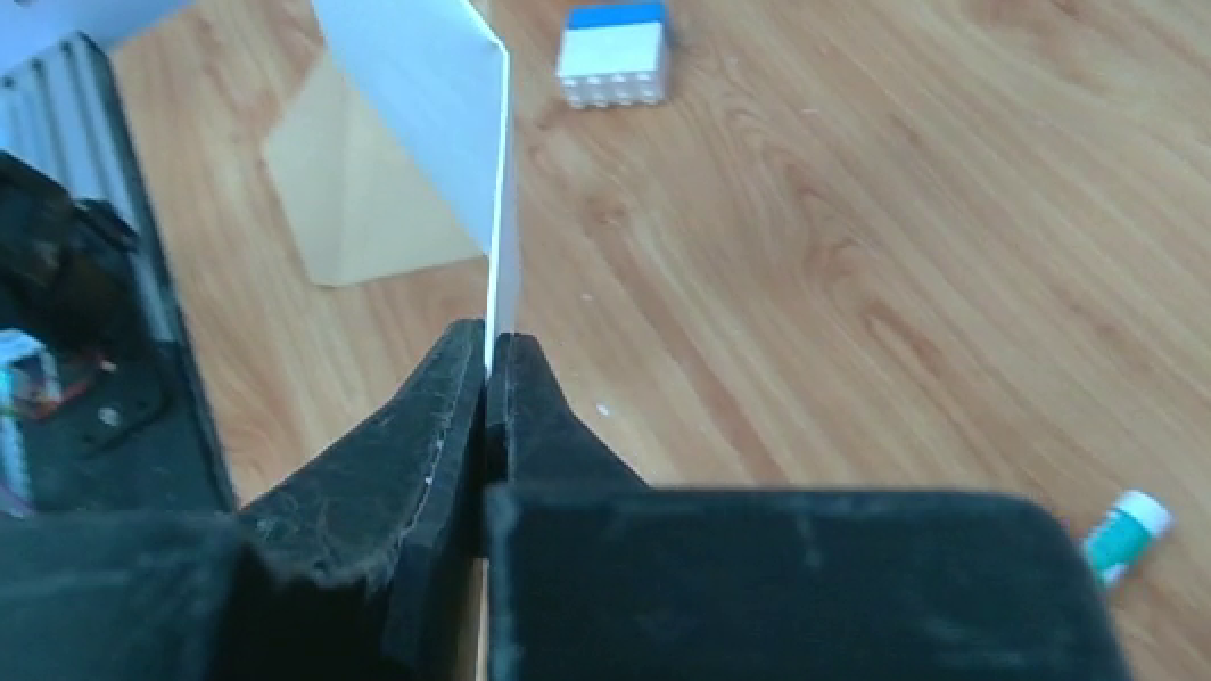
Prompt: What would you say the width of the blue-and-white brick is?
Response: 2.6 inches

Prompt: Which is the more faraway one, the blue-and-white brick or the small glue stick?
Response: the blue-and-white brick

